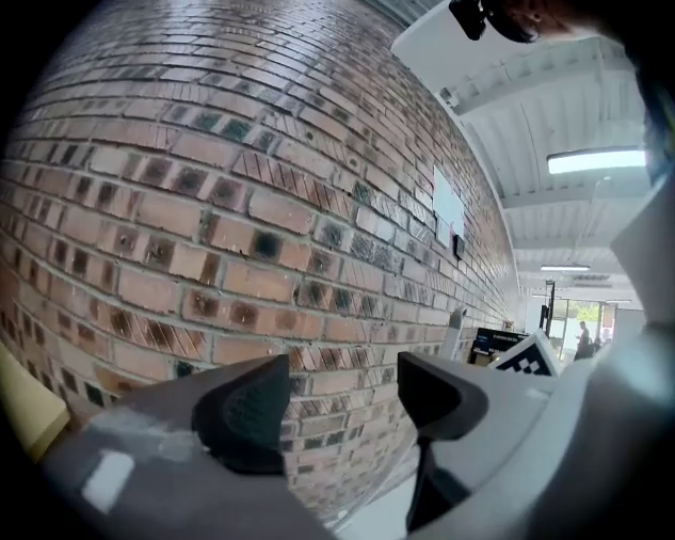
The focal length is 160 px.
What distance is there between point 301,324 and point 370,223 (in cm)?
25.6

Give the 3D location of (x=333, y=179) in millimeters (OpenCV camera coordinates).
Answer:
(-9, -184, 305)

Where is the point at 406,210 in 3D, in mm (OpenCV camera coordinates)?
(192, -166, 415)

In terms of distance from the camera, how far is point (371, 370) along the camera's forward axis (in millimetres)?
353

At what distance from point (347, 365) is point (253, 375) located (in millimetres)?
307

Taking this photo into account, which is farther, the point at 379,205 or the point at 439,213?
the point at 439,213

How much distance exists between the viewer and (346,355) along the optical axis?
12.48 inches

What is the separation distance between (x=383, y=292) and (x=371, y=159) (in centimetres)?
33.3

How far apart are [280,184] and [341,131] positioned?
0.215 m

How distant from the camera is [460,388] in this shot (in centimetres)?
3.9

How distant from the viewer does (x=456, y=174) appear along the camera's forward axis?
63.4 cm

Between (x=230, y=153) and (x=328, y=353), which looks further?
(x=328, y=353)

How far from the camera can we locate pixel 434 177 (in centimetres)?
50.5

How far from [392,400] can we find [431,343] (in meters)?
0.233

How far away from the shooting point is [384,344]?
1.222 ft

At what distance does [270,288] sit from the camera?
9.83 inches

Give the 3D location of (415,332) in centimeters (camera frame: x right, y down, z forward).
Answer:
(23.2, 18.6, 43.4)

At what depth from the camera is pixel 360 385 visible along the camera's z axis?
336 mm

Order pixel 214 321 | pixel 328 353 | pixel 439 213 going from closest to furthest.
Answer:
pixel 214 321 < pixel 328 353 < pixel 439 213

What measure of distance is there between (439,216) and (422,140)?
317 millimetres

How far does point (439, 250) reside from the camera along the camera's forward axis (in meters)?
0.501

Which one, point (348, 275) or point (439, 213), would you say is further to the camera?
point (439, 213)

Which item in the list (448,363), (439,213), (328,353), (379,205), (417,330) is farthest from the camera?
(439,213)
